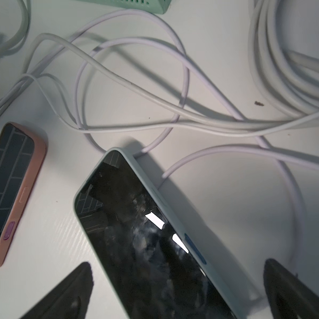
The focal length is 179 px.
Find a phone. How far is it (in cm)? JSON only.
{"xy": [150, 235], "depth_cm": 12.6}
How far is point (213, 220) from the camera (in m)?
0.127
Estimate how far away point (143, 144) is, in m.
0.156
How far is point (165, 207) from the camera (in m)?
0.127
